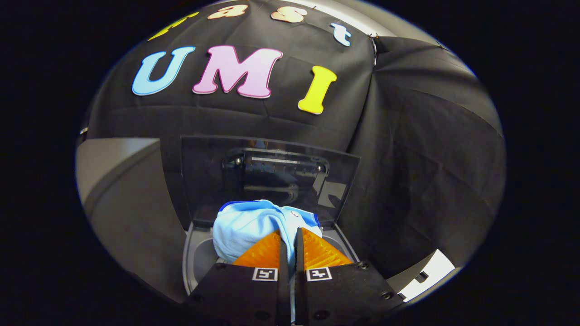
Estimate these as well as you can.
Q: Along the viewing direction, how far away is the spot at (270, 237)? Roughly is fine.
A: Around 5 in
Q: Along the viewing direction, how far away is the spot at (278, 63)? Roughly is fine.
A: Around 20 in
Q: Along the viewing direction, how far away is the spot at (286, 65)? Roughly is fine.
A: Around 21 in
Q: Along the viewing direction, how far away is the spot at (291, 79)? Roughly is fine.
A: Around 23 in
